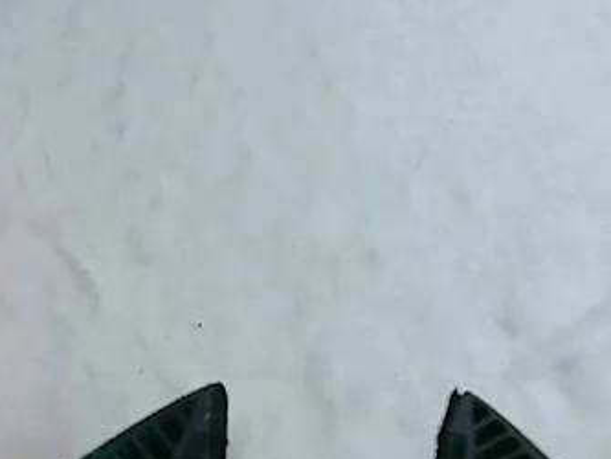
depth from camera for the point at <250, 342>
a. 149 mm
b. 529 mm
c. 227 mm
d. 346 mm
c
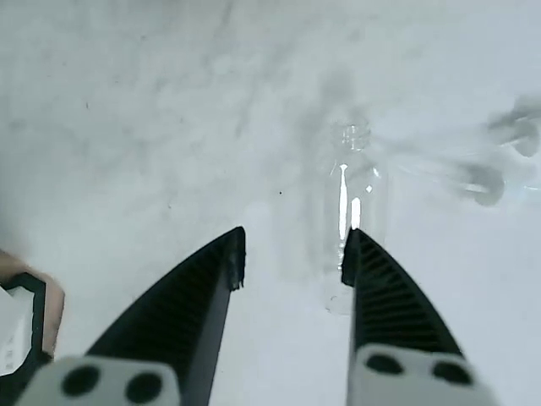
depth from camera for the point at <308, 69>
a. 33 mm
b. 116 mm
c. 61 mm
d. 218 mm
d
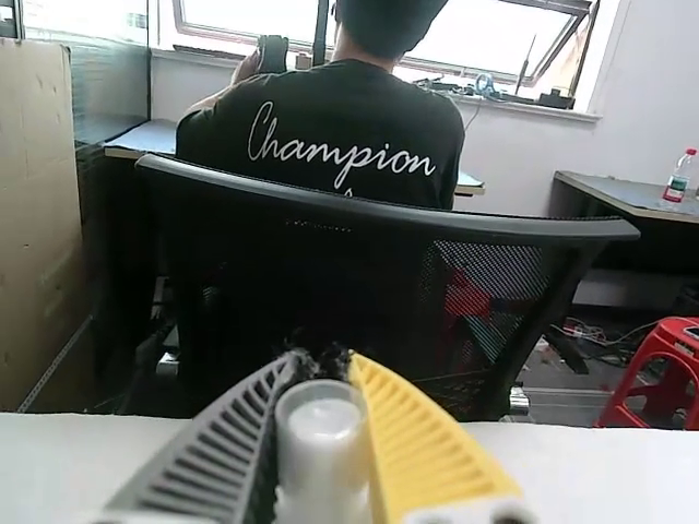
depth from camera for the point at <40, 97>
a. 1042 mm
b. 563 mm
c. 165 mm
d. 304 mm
a
